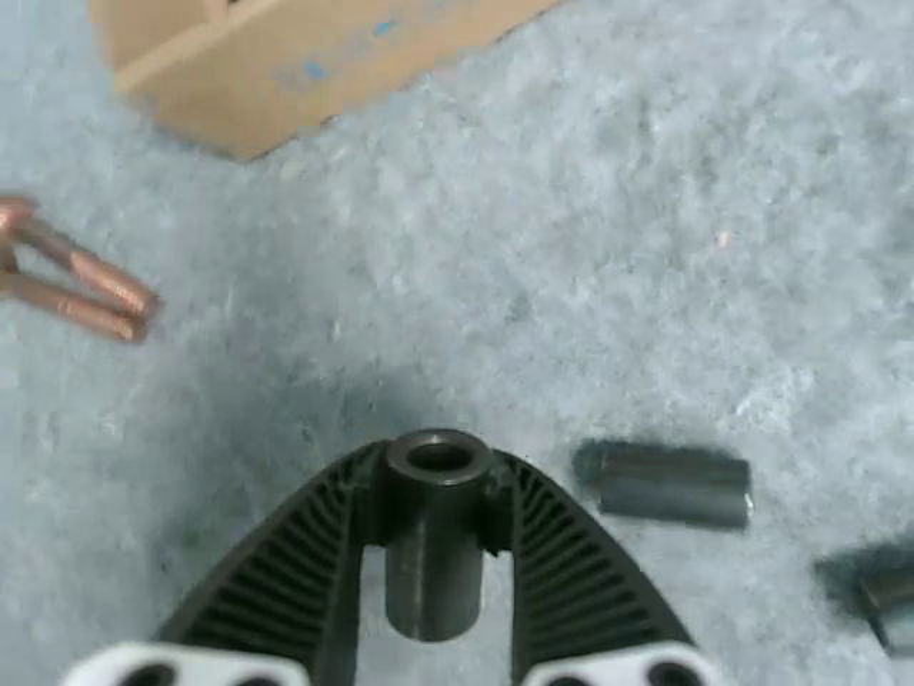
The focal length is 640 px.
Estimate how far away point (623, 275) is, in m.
0.167
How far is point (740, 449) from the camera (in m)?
0.156
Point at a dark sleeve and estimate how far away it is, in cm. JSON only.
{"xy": [433, 565], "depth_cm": 11.1}
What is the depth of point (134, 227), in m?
0.219
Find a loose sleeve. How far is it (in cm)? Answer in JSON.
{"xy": [664, 485], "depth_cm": 14.9}
